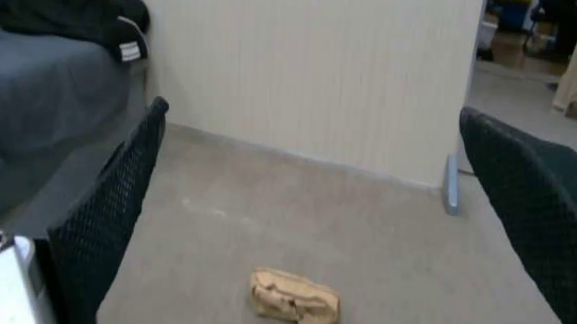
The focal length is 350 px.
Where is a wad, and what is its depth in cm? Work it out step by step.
Pixel: (295, 300)
Opposite edges: (250, 283), (338, 320)
Apparent span = sqrt((338 - 250)^2 + (320 - 283)^2) = 95 px
Actual span: about 18.4 cm
Depth = focal length * actual span / apparent span = 350 * 18.4 / 95 = 67.8 cm
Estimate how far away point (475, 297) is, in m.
0.811
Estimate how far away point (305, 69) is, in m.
1.242
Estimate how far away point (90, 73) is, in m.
1.026
